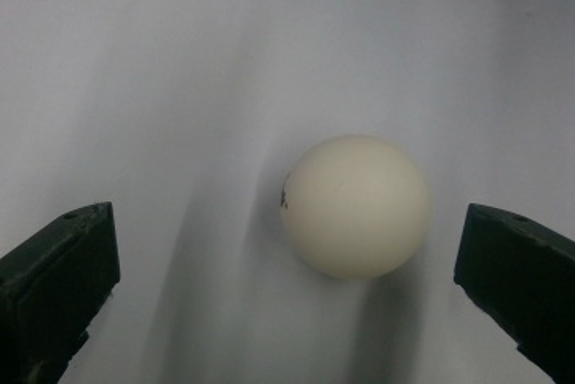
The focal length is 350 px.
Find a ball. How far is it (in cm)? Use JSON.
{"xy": [355, 207], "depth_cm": 8.5}
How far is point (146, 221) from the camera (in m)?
0.129
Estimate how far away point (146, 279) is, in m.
0.123
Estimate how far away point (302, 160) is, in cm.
9.5
